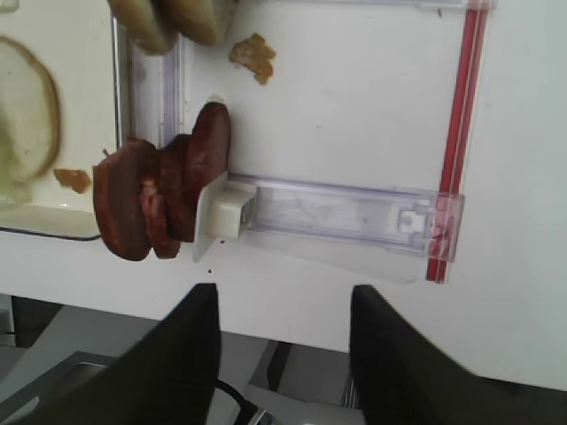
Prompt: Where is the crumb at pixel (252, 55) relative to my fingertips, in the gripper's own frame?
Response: 1.8 cm to the left, then 6.0 cm up, then 15.5 cm forward

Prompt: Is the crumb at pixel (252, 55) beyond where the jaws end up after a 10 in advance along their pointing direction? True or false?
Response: false

